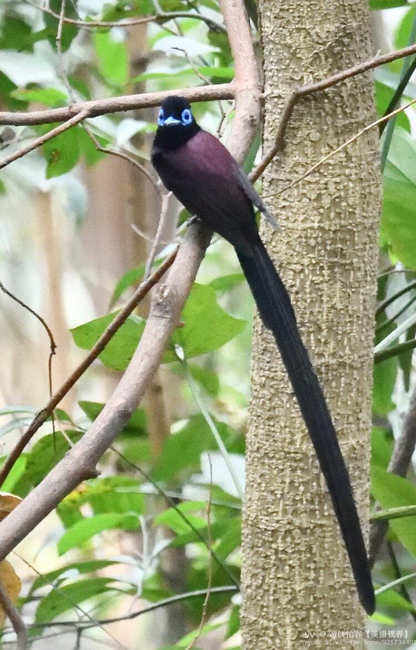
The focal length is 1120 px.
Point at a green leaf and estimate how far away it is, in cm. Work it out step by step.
Position in the image: (188, 337)
Edges: (77, 344), (244, 321)
Apparent span = √((244 − 77)² + (344 − 321)²) = 169 px
Physical span ≈ 13.9 cm
Depth = focal length × physical span ÷ apparent span = 1120 × 13.9 ÷ 169 = 92.1 cm
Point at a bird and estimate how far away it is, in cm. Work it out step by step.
Position in the image: (237, 224)
Edges: (174, 98), (374, 609)
Apparent span = √((374 − 174)² + (609 − 98)²) = 549 px
Physical span ≈ 37.3 cm
Depth = focal length × physical span ÷ apparent span = 1120 × 37.3 ÷ 549 = 76.1 cm
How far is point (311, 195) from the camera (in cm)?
80.4
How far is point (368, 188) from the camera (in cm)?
81.1
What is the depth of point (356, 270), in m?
0.80
